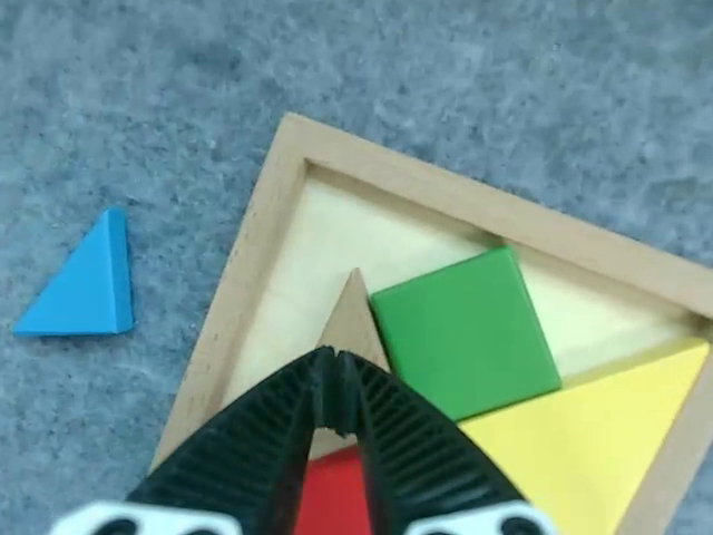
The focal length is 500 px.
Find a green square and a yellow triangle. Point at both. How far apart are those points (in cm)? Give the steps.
Green square: at (459, 326), depth ≈ 11.6 cm
Yellow triangle: at (577, 446), depth ≈ 11.3 cm
Offset across the image ≈ 3.7 cm
Depth offset = 11.6 − 11.3 = 0.3 cm
Total distance = √(offset across the image² + depth offset²) = √(3.7² + 0.3²) = 3.7 cm
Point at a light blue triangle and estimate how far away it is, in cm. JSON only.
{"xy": [85, 300], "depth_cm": 13.4}
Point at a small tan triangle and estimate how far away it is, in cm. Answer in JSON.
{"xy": [350, 329], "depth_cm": 12.1}
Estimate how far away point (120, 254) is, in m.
0.136
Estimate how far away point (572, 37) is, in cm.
11.9
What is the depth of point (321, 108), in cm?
13.0
